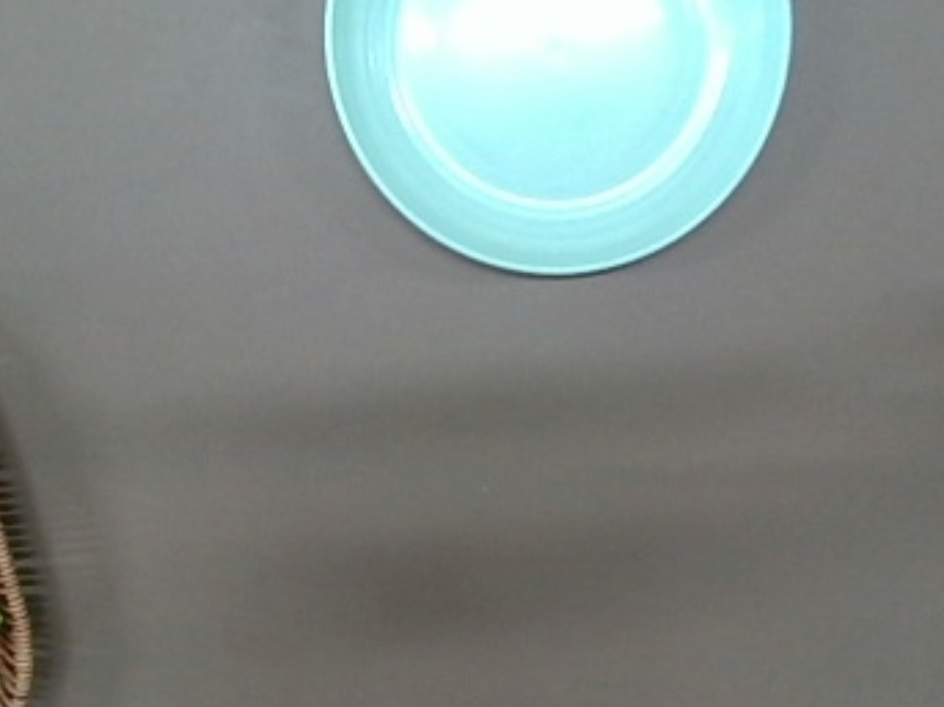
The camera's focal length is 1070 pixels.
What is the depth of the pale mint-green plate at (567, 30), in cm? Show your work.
Physical size: about 19.7 cm
Edge pixels: (326, 30), (791, 30)
Size in pixels = 791 - 326 = 465 px
Depth = focal length * physical size / size in pixels = 1070 * 19.7 / 465 = 45.3 cm
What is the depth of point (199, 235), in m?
0.491
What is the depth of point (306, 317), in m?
0.499
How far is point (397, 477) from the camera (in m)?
0.516
